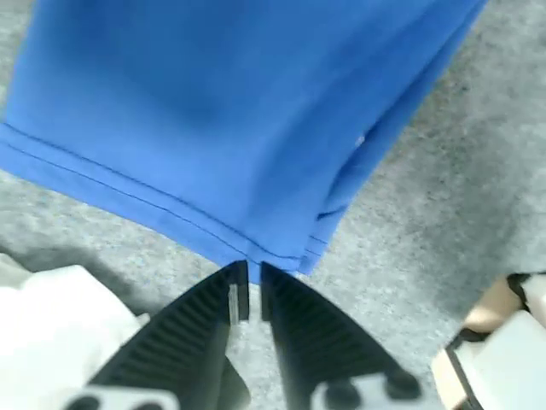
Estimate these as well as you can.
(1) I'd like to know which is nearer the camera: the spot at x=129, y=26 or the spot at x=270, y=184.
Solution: the spot at x=129, y=26
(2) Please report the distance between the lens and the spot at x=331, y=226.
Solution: 0.194 metres
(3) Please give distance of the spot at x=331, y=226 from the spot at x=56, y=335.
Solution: 0.137 metres
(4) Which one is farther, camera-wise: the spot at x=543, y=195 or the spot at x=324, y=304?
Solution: the spot at x=543, y=195
